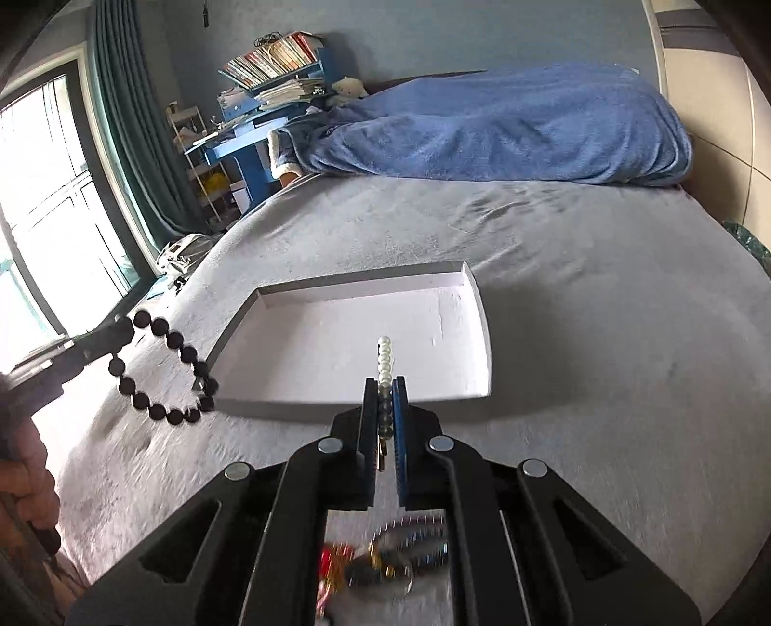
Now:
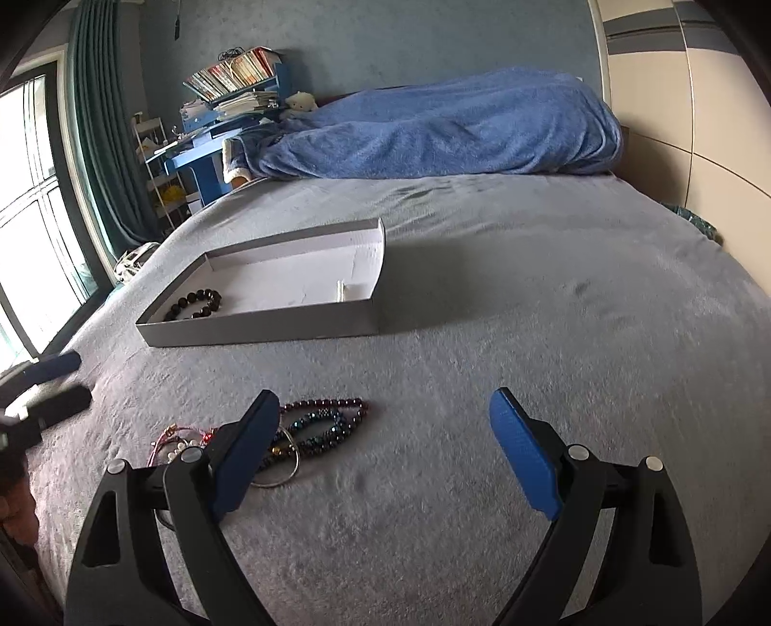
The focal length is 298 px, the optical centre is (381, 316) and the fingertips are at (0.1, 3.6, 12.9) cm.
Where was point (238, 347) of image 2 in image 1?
[323, 430]
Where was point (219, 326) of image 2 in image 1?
[301, 413]
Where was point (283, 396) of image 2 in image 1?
[389, 510]
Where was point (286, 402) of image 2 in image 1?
[394, 519]
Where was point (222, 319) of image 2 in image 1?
[304, 409]
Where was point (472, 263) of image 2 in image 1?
[572, 323]
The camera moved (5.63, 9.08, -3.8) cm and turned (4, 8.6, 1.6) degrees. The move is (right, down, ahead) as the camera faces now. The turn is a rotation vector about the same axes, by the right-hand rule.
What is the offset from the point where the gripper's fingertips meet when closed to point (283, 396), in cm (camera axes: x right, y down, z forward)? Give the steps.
Same point in image 1: (389, 510)
Lens distortion: too large to triangulate
Depth: about 21.1 cm
Right of the camera: about -7.5 cm
Down from the camera: about 6.1 cm
From the fingertips = (right, down, depth) - fingertips = (-7.5, 6.1, 21.1) - (0.1, 3.6, 12.9) = (-7.6, 2.5, 8.2) cm
Between the fingers? no
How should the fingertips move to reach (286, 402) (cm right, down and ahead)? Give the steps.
Same point in image 1: (394, 519)
Lens distortion: too large to triangulate
Depth: about 20.6 cm
Right of the camera: about -7.1 cm
Down from the camera: about 6.4 cm
From the fingertips = (right, down, depth) - fingertips = (-7.1, 6.4, 20.6) - (0.1, 3.6, 12.9) = (-7.2, 2.8, 7.7) cm
Between the fingers? no
